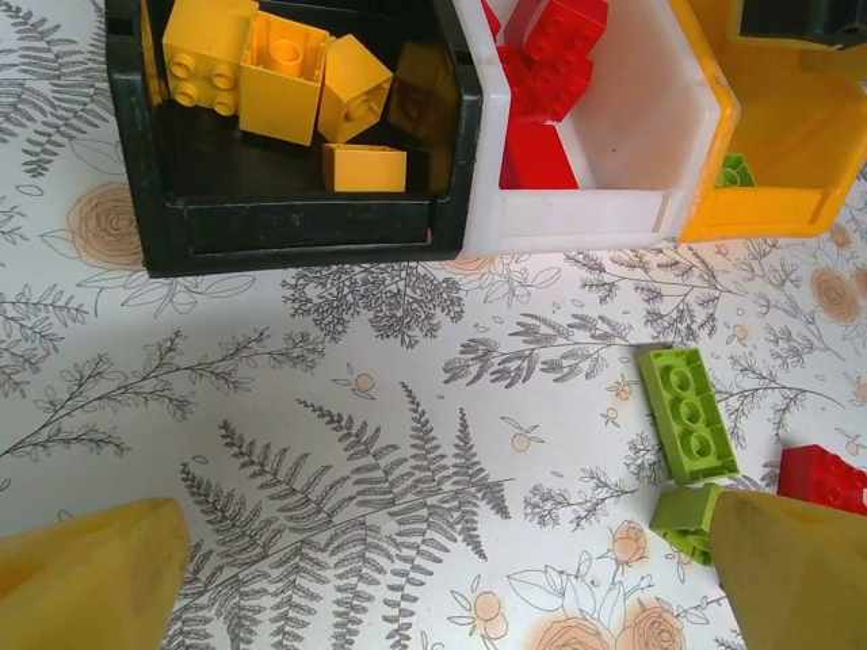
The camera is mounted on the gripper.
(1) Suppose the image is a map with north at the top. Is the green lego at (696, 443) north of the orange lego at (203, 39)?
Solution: no
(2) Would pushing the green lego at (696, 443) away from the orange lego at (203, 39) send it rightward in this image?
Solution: yes
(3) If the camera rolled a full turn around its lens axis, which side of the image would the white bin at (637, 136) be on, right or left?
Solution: right
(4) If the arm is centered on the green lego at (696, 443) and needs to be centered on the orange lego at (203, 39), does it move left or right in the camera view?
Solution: left
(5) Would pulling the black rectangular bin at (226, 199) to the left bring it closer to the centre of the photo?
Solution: no
